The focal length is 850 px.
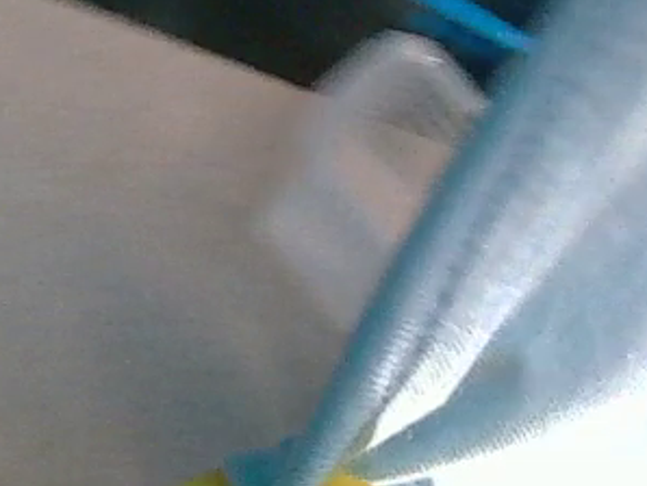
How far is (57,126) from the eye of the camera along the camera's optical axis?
1.824 ft

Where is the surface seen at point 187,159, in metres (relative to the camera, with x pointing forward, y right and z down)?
(0.628, -0.102, -0.063)

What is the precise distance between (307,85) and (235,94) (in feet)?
0.299

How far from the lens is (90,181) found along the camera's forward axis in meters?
0.555

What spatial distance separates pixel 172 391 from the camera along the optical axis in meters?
0.529

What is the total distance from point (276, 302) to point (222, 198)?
8.8 cm

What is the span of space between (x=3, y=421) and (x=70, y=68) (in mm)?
262

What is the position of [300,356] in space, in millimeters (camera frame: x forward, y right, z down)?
(619, -17, 82)

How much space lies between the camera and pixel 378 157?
0.799 metres

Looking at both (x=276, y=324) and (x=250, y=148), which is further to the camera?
(x=250, y=148)

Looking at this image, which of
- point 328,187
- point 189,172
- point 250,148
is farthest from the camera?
point 250,148

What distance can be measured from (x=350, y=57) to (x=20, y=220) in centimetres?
35.3

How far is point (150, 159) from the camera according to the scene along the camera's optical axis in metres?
0.602

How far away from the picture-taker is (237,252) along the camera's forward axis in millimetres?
622

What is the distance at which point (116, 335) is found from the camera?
517 millimetres

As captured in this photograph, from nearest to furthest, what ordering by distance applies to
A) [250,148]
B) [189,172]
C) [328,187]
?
1. [328,187]
2. [189,172]
3. [250,148]

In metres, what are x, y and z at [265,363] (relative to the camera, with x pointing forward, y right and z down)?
(0.594, -0.041, 0.084)

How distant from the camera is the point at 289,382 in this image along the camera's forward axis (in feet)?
1.969

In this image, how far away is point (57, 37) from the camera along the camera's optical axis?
59.0 cm

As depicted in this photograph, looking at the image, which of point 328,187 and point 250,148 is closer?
point 328,187

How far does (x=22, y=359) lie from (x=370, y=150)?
415mm

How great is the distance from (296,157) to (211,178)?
0.351ft
